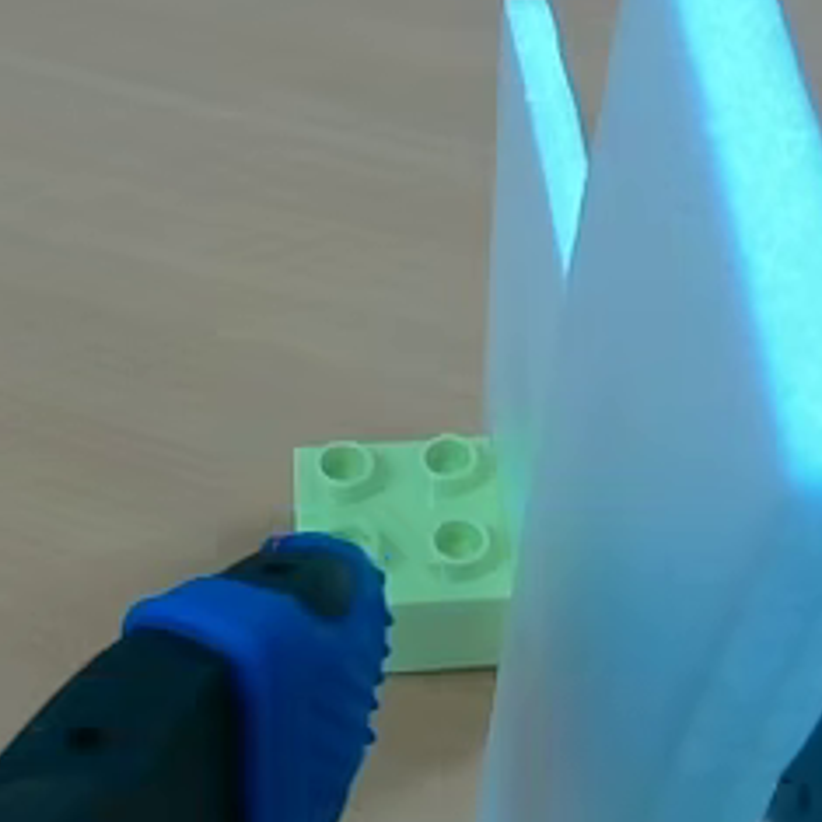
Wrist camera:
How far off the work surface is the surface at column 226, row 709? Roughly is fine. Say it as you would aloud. eighty-eight millimetres
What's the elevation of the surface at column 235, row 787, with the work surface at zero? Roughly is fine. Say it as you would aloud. eighty-one millimetres
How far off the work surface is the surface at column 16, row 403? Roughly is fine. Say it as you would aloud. zero millimetres
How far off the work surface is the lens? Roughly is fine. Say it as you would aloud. one hundred eighty-three millimetres
